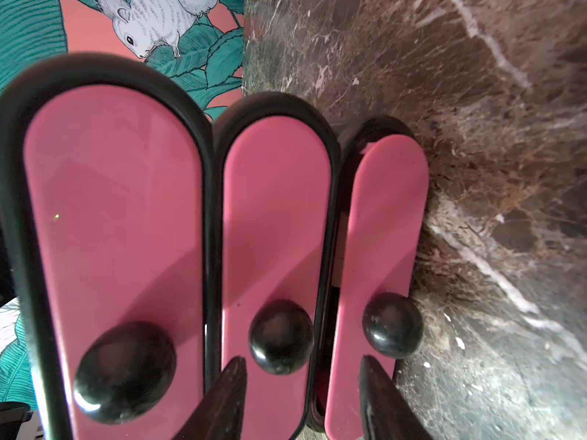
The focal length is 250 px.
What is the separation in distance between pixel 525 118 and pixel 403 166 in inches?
1.99

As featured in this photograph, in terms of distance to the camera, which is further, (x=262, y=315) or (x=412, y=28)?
(x=412, y=28)

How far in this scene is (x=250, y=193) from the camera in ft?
0.346

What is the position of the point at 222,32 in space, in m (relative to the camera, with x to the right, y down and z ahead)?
(-0.167, -0.412, 0.598)

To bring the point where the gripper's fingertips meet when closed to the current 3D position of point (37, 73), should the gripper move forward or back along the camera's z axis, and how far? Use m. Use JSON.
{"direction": "back", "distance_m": 0.018}

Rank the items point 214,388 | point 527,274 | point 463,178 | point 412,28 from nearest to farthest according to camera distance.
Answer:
1. point 214,388
2. point 527,274
3. point 463,178
4. point 412,28

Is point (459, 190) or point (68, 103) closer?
point (68, 103)

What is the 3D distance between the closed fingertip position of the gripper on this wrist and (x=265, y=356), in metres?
0.018

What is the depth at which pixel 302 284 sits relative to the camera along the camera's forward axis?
0.412 ft

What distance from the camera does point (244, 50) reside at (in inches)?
22.10

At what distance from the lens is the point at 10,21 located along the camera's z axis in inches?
18.54

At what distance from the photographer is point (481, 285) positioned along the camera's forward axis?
0.391 feet

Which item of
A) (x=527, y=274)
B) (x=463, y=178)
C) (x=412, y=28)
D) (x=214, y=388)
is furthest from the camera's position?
(x=412, y=28)

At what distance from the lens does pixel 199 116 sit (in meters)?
0.094

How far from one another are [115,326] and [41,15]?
68.9 cm

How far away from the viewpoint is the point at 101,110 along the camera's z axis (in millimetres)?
81

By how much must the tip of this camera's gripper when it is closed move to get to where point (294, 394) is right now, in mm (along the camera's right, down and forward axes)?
(-2, 44, 50)

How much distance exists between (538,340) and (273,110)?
0.467ft

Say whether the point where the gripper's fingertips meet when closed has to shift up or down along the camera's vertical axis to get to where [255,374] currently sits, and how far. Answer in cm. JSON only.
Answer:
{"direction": "down", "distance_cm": 2.3}

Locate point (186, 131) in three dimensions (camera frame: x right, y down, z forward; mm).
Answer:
(-39, -30, 92)

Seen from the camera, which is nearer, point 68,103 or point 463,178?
point 68,103

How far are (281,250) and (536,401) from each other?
124mm

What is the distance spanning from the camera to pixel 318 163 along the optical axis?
0.115 metres

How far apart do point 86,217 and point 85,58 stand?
0.047 metres

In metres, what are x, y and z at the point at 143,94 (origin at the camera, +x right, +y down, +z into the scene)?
(-0.050, -0.039, 0.085)

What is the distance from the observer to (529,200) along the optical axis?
10.3 cm

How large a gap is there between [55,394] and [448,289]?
0.184 metres
